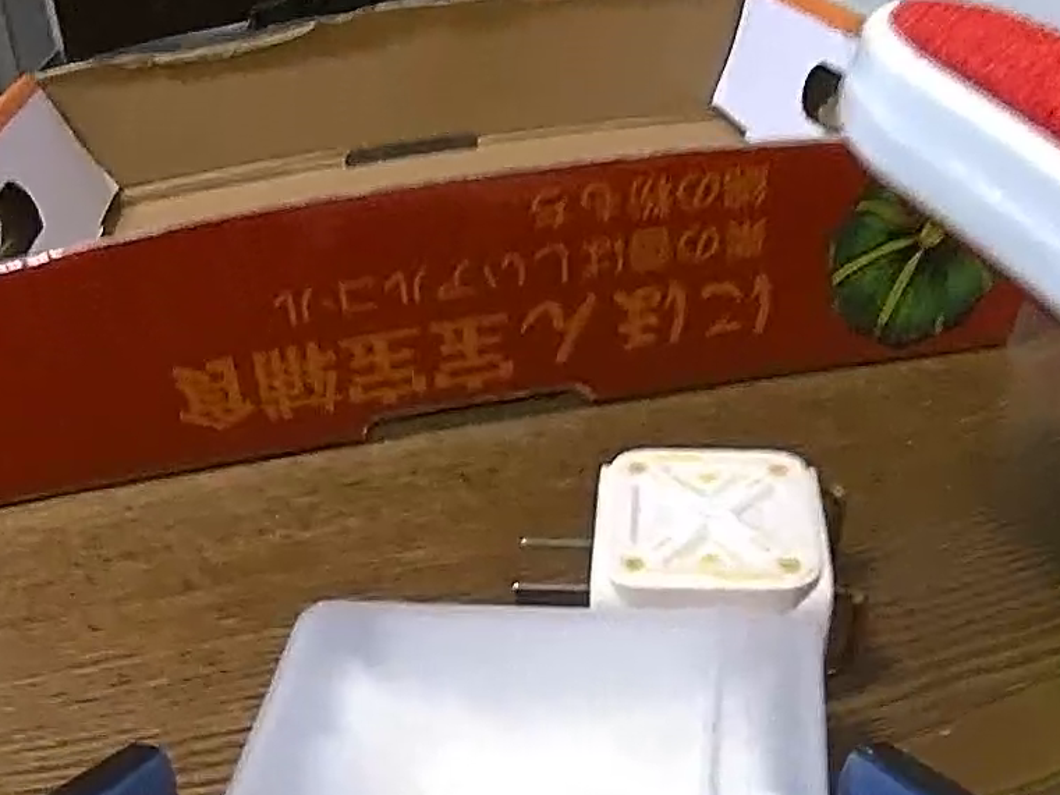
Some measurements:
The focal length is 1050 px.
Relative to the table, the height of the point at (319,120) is 2.0 cm.
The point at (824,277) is 3.1 cm above the table.
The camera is 15.5 cm above the table.
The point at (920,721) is 0.0 cm above the table.
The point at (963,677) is 0.0 cm above the table.
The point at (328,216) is 6.6 cm above the table.
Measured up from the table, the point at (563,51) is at 3.7 cm.
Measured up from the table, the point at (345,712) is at 4.1 cm.
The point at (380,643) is 4.1 cm above the table.
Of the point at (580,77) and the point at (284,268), the point at (580,77) is lower.
